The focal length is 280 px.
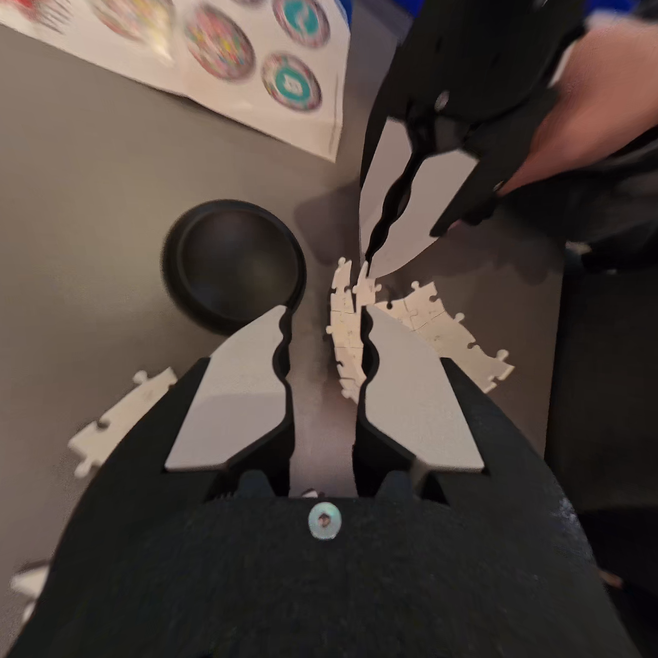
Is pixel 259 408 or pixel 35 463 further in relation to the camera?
pixel 35 463

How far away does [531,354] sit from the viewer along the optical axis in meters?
0.306

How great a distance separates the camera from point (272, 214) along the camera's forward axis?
195mm

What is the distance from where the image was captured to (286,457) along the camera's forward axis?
0.248 ft

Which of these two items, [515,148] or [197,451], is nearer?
[197,451]

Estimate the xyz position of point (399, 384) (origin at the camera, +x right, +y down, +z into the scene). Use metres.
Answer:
(0.021, 0.017, 0.082)

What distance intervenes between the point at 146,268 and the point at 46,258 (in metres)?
0.045

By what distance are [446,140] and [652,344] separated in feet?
0.940

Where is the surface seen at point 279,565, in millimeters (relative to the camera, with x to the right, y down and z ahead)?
(-8, 37, 44)

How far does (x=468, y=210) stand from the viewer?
142 mm

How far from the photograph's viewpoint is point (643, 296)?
0.273 m

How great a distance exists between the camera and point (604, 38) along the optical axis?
127mm

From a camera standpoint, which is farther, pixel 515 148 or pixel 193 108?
pixel 193 108

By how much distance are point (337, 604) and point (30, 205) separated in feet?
0.706

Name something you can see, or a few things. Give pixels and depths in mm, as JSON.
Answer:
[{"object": "white printed sheet", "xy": [220, 53], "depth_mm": 184}, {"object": "grey table", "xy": [89, 185], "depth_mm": 154}, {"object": "round black dish", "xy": [233, 265], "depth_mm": 171}]

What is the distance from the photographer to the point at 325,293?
21.0 cm

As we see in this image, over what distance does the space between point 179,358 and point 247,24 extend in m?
0.236

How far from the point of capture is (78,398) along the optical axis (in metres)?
0.148
